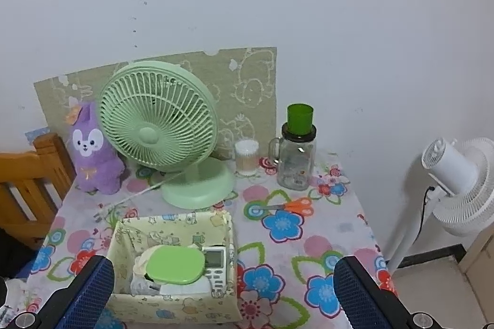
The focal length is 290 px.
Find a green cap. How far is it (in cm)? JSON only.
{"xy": [300, 114], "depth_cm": 53.4}
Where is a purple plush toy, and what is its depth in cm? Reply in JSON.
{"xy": [100, 168], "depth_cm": 64.3}
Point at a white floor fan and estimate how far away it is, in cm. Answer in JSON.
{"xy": [471, 172], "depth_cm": 56.0}
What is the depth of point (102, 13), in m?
0.515
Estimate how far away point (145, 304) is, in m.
0.365
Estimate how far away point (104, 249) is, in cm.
55.2
